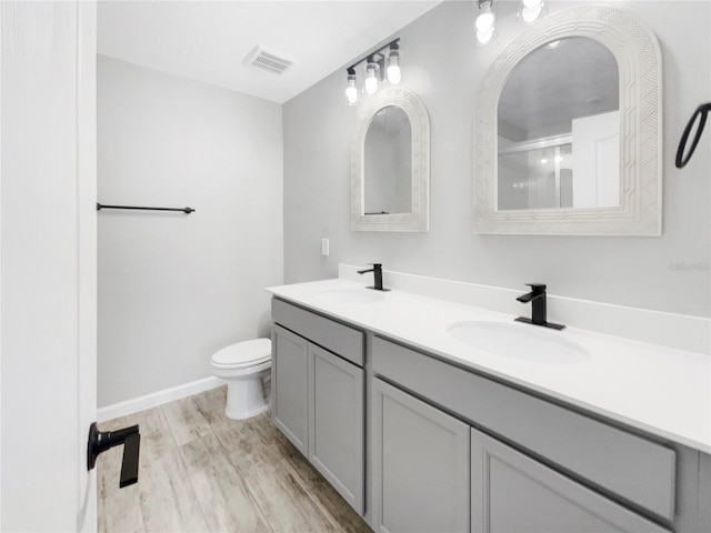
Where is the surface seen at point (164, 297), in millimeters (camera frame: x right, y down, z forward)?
(-1369, 219, 2293)

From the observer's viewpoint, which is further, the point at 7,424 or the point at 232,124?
the point at 232,124

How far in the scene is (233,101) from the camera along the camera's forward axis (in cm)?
251

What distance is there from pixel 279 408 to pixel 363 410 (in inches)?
30.8

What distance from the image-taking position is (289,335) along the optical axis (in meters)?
1.70

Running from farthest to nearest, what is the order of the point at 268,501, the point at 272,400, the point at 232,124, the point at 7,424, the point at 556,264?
1. the point at 232,124
2. the point at 272,400
3. the point at 268,501
4. the point at 556,264
5. the point at 7,424

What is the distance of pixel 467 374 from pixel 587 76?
1114mm

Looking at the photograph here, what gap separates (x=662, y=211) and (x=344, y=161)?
5.40 ft

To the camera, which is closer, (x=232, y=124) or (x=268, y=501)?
(x=268, y=501)

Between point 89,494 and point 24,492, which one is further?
point 89,494

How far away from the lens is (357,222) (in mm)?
2057

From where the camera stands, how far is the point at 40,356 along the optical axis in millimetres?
302

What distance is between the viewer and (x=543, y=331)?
3.74 feet

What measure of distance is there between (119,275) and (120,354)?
531 mm

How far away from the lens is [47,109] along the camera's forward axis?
327mm

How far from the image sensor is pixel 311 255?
252cm

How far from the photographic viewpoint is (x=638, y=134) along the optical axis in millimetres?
1021

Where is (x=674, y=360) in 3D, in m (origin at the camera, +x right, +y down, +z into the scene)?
(0.89, 0.26, 0.89)

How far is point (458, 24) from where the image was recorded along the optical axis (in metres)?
1.49

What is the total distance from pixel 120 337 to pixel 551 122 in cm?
269

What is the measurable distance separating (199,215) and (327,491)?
1987mm

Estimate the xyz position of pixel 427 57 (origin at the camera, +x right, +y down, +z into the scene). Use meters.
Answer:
(0.36, -1.07, 1.62)

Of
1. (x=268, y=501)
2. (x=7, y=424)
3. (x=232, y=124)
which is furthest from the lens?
(x=232, y=124)
